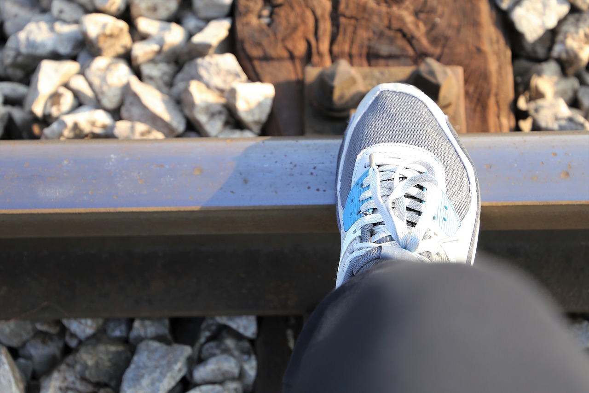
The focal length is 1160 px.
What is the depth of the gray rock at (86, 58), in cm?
109.9
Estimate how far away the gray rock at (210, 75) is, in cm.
105.0
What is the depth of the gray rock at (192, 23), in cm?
109.2
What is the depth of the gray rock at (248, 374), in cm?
97.5
